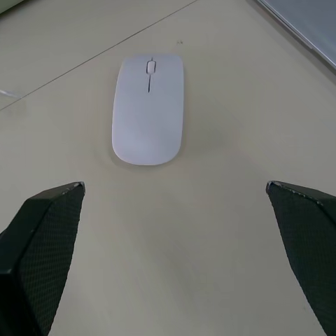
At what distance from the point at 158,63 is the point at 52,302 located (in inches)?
10.02

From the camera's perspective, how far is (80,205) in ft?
0.325

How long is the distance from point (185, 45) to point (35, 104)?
16.9 centimetres

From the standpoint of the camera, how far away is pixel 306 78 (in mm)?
252

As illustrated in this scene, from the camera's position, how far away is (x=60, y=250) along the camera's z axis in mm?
75

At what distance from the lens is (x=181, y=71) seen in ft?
0.883

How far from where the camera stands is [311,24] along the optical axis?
27.5 cm

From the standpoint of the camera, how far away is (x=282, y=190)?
93 millimetres

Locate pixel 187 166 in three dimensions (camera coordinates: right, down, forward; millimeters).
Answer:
(16, -2, 228)

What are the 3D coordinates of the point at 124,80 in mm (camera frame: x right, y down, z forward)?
(-44, -87, 272)

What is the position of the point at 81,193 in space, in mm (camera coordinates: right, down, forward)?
(-32, 9, 99)

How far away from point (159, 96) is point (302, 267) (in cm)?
21.2

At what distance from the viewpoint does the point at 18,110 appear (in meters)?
0.283

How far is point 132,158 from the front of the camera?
23.9cm

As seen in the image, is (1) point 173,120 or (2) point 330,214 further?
(1) point 173,120

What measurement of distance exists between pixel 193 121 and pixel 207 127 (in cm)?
1.4

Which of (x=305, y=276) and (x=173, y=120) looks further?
(x=173, y=120)

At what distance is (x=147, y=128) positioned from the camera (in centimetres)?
24.9

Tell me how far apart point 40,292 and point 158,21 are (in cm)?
31.4
